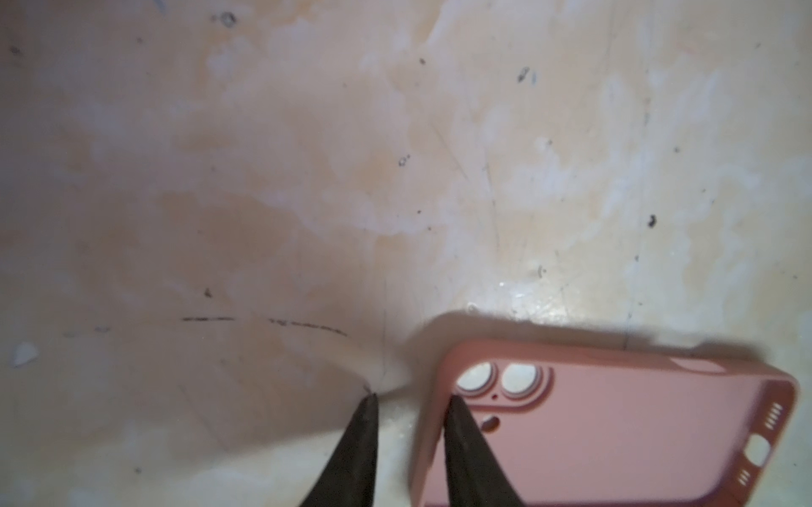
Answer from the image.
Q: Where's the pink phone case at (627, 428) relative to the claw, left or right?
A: Right, that's it.
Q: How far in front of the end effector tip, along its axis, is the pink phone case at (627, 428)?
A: Around 0.9 cm forward.
